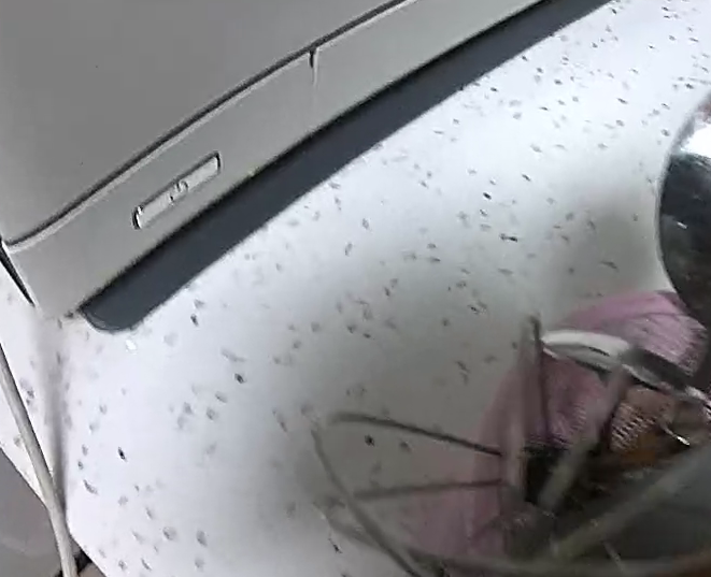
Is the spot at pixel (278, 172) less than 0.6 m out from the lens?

yes

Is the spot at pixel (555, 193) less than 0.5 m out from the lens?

yes

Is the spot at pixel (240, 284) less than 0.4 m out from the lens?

yes

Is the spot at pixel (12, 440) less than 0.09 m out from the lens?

no

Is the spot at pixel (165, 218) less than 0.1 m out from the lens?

no

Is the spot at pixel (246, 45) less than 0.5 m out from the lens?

yes

